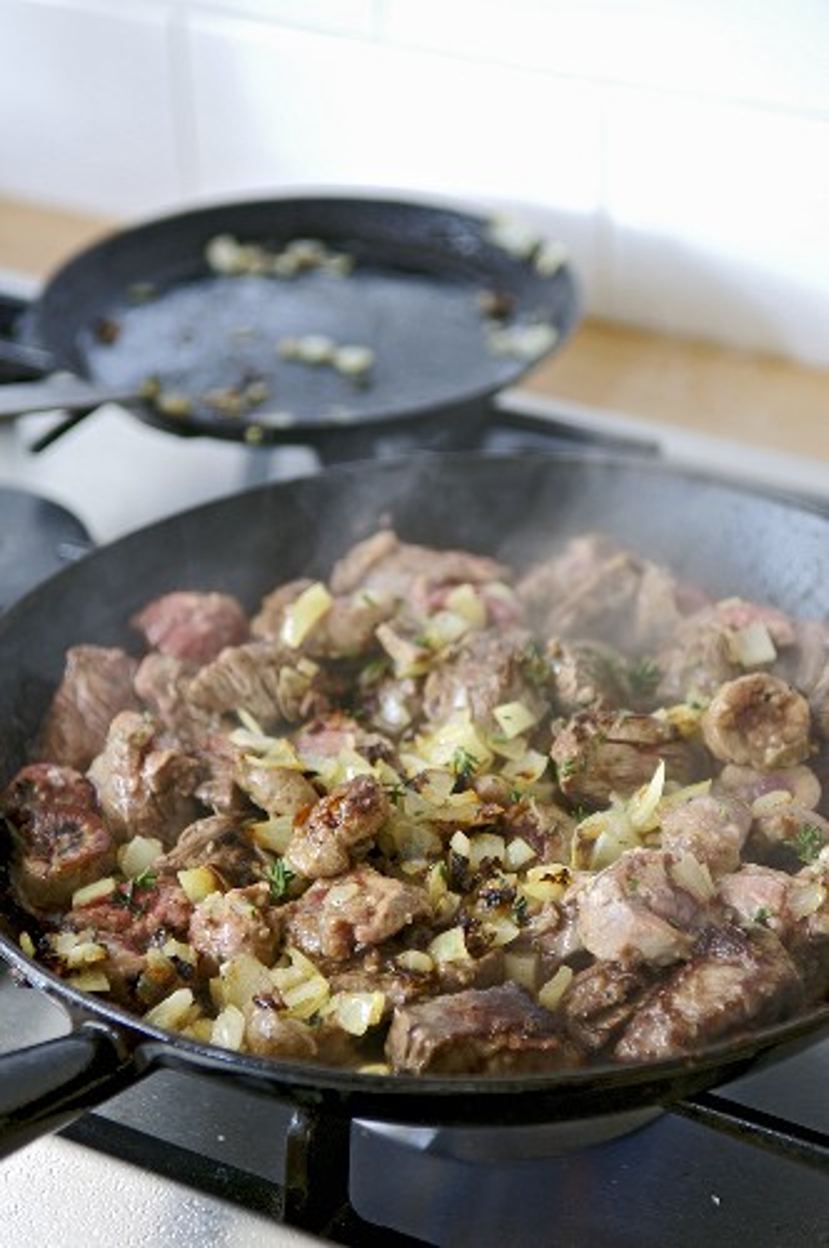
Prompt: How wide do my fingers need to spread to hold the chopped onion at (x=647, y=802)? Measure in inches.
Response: Around 0.3 in across.

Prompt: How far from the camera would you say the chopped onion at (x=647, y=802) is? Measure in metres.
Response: The chopped onion at (x=647, y=802) sits about 0.820 m away.

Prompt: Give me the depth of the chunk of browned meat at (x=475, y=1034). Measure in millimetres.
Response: Somewhere near 734 mm.

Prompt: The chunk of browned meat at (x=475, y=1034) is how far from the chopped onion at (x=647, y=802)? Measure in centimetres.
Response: I get 11.9 cm.

